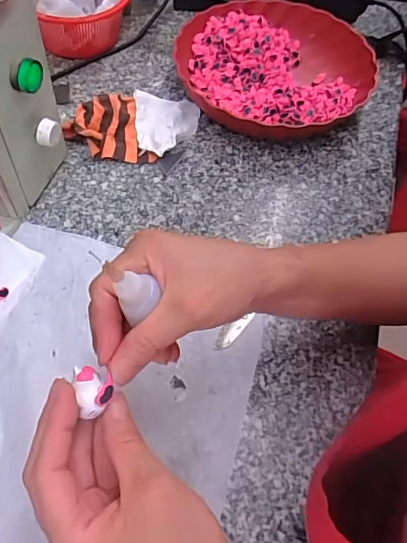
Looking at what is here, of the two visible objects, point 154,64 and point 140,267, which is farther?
point 154,64

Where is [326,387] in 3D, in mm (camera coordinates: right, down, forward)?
(104, 98, 418)

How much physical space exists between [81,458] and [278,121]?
1.375ft

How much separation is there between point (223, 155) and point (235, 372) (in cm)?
25.9

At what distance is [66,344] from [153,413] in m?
0.096

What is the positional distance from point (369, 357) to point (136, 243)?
26.4cm

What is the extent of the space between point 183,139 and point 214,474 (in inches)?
14.12

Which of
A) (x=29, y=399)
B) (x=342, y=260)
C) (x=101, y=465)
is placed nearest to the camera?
(x=101, y=465)

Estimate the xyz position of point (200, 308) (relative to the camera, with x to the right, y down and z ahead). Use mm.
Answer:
(-2, 20, 257)

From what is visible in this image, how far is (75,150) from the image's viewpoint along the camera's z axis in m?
0.532

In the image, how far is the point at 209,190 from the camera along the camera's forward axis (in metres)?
0.517

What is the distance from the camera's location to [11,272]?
17.19 inches

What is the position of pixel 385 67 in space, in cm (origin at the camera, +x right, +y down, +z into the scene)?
(25.3, -28.6, 65.8)

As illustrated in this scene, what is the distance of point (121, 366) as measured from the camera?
0.259m

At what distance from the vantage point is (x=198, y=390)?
405 millimetres

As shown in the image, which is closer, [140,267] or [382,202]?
[140,267]

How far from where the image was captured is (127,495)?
8.85 inches

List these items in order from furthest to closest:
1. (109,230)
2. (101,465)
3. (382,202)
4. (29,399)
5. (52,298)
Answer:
1. (382,202)
2. (109,230)
3. (52,298)
4. (29,399)
5. (101,465)

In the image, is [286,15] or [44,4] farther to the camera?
[286,15]

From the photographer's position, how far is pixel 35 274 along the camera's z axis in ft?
1.449

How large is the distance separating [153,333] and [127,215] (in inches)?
10.23

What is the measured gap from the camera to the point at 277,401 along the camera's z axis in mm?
408

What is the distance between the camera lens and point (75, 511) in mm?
217
